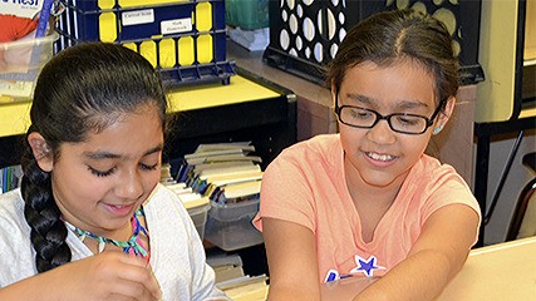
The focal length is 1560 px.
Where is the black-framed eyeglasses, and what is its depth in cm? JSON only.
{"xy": [392, 119], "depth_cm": 207.5}
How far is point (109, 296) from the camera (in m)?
1.75
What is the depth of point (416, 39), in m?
2.10
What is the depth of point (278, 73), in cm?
288.3
